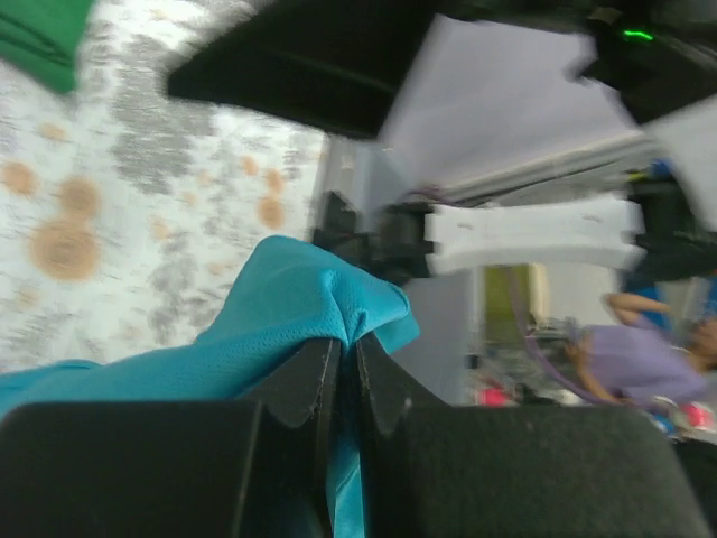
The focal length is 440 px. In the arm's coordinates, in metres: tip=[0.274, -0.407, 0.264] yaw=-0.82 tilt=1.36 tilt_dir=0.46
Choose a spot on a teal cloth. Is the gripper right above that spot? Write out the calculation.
Teal cloth: at (295, 311)
Spot straight below the gripper: (56, 370)
Offset right in the picture ≈ -0.028 m (as if seen from straight overhead; perspective puts the point's pixel right of the landing spot)
Offset up in the picture ≈ -0.001 m
Picture right, in the arm's axes = (cos(yaw), sin(yaw)) = (cos(-0.82), sin(-0.82)) = (0.682, -0.731)
Picture up, in the arm's axes = (-sin(yaw), cos(yaw)) = (0.731, 0.682)
Move = offset right · picture right + offset up · picture up = -0.028 · (0.682, -0.731) + (-0.001) · (0.731, 0.682) = (-0.020, 0.020) m
Goal = tip + move = (0.274, -0.407) + (-0.020, 0.020) = (0.254, -0.387) m
Distance to move = √((-0.020)² + 0.020²) = 0.028 m
Lined up (within 0.02 m)? 0.028 ≥ 0.02, so no
